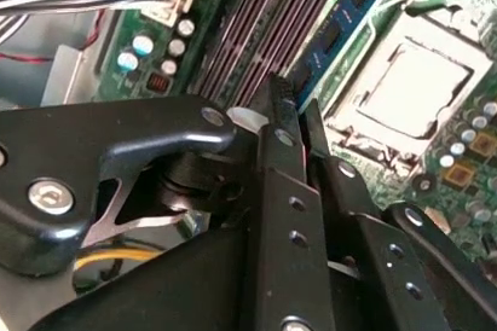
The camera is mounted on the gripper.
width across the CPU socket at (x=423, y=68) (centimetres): 5.5
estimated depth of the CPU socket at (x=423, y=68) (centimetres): 19.3
